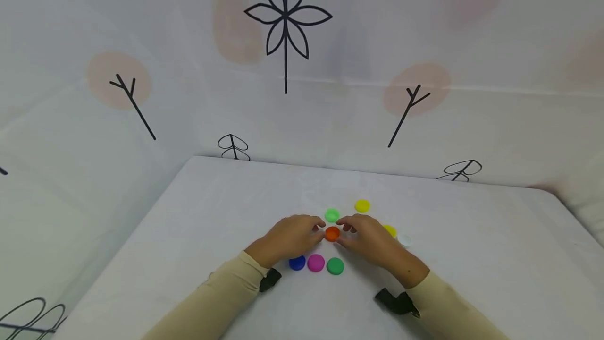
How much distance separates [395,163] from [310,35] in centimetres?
39.7

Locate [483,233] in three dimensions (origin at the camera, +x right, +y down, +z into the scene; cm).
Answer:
(40.7, 15.2, 47.7)

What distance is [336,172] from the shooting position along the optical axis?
63.1 cm

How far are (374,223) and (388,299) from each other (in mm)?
139

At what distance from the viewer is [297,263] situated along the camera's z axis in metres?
0.43

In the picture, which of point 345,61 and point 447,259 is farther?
point 447,259

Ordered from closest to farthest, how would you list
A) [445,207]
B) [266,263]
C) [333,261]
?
[266,263] → [333,261] → [445,207]

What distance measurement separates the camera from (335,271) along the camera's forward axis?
41.7 cm

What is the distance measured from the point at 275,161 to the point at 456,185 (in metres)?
0.49

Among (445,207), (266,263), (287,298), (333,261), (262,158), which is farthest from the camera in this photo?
(262,158)

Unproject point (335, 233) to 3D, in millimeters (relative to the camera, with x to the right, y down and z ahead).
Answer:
(87, 150, 469)

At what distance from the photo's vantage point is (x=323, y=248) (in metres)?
0.45

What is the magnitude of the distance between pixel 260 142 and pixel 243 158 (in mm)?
102

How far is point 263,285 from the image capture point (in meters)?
0.37

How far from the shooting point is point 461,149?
529mm

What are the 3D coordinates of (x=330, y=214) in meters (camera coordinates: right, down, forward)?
(0.084, 0.115, 0.512)

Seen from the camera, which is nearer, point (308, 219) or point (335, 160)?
point (308, 219)

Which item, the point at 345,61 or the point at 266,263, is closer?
the point at 266,263

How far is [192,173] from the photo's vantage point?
1.982 feet

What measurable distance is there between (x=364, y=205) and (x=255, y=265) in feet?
1.00

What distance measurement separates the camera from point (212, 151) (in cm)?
65.8

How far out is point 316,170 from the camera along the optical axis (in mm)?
635

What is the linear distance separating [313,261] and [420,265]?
0.602 ft
